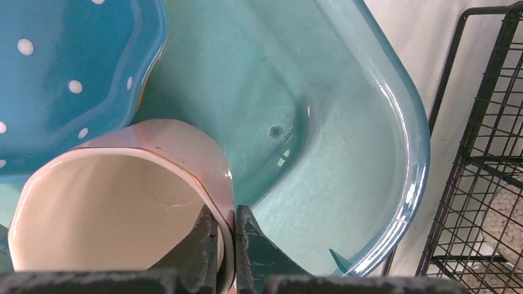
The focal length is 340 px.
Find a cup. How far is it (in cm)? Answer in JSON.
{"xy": [113, 201], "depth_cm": 17.4}
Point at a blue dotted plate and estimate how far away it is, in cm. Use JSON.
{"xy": [26, 54], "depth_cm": 17.4}
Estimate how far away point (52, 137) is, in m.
0.191
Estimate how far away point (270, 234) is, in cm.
26.7
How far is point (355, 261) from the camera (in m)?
0.177
